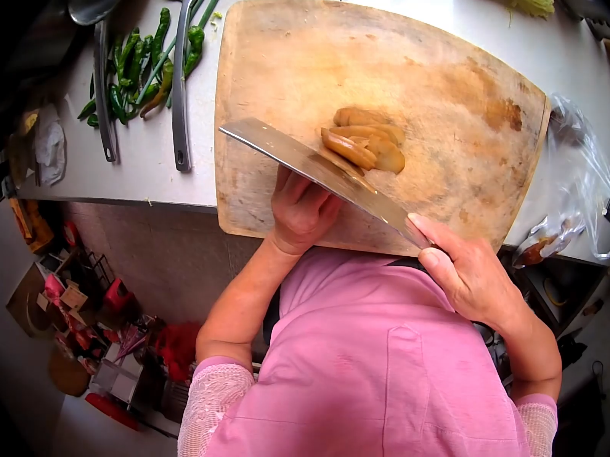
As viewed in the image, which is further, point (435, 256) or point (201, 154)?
point (201, 154)

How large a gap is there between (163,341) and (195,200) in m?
2.110

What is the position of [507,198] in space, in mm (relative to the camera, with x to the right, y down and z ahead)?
(301, -50, 253)

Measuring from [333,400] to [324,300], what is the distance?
0.156 m

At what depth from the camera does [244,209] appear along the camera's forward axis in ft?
0.987

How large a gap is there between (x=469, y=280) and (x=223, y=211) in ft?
0.960

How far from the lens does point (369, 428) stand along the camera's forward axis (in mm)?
129

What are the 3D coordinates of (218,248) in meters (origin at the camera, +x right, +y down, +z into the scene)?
(-0.556, 0.122, 1.439)

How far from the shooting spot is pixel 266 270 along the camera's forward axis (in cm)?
27.7

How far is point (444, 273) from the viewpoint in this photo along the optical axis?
15.8 centimetres

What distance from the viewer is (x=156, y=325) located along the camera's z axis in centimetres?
204.6

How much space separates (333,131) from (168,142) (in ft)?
0.764

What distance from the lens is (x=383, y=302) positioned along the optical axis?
239mm

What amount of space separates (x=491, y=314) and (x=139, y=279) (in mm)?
2345

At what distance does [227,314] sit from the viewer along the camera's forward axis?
0.282 meters

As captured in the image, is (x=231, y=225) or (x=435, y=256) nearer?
(x=435, y=256)

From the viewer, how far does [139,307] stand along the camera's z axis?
1993mm

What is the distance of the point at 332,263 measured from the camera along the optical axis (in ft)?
1.225

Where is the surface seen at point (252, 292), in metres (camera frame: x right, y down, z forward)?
(-0.066, 0.079, 0.281)

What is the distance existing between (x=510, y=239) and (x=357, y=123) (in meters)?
0.378
